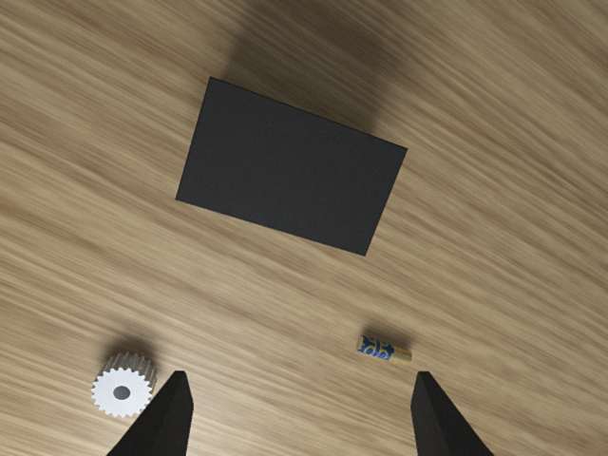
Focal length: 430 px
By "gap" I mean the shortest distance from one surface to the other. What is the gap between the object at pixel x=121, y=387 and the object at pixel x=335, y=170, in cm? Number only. 15.8
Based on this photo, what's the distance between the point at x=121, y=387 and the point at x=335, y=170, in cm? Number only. 26.3
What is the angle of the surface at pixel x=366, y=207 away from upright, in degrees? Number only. 90
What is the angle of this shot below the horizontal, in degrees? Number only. 72
